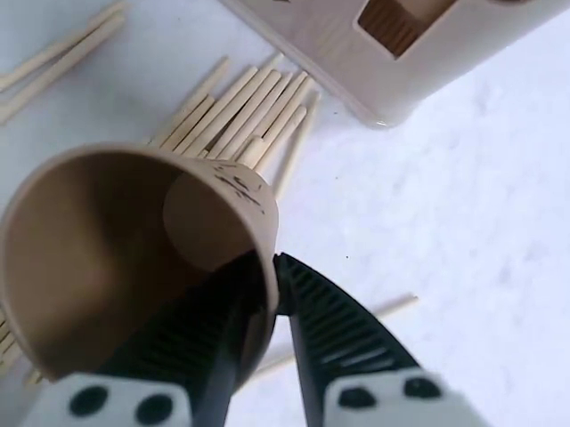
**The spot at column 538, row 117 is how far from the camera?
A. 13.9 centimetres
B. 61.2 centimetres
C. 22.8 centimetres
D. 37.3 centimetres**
C

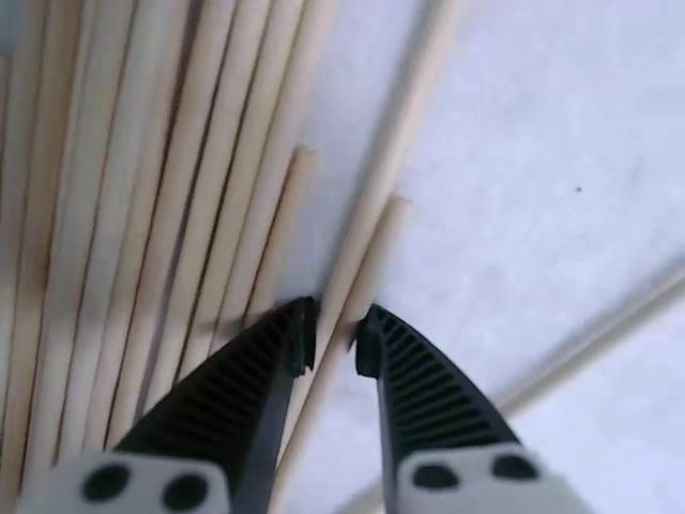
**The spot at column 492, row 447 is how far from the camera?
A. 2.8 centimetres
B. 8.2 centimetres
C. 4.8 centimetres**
B

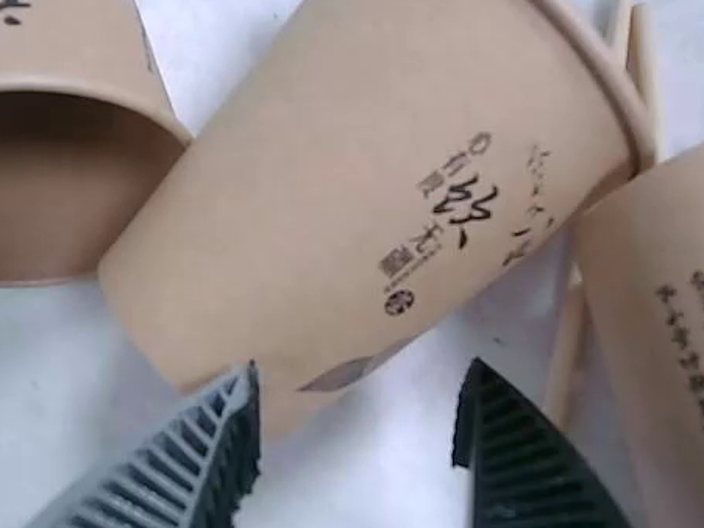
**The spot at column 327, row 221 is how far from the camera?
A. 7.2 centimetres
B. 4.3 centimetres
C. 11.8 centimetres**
C

